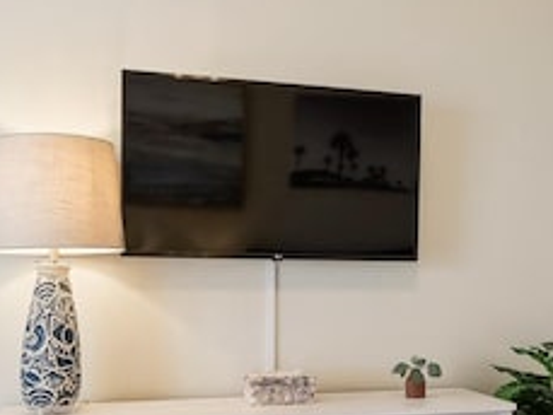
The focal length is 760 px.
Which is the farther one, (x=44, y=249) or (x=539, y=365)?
(x=539, y=365)

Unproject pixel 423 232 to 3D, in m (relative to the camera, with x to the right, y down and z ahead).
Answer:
(0.55, 0.10, 2.74)

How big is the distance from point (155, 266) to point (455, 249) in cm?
108

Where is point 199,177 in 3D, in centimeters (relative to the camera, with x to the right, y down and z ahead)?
(-24, -9, 250)

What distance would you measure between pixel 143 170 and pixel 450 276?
3.78ft

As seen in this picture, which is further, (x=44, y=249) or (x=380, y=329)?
(x=380, y=329)

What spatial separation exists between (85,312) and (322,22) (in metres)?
1.28

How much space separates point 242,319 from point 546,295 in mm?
1178

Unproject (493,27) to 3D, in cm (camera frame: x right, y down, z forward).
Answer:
(83, -68, 288)

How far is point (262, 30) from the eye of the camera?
2.71 metres

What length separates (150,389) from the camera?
2.50m

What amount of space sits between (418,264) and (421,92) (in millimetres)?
630

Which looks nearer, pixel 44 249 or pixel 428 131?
pixel 44 249

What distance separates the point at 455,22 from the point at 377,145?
0.61 metres

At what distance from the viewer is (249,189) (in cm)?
254

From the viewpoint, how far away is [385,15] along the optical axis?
2800 millimetres

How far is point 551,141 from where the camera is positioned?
2.88 meters

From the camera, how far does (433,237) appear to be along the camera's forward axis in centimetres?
275

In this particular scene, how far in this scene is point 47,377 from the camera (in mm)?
2162

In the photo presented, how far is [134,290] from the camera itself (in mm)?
2533

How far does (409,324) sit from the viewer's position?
269 cm
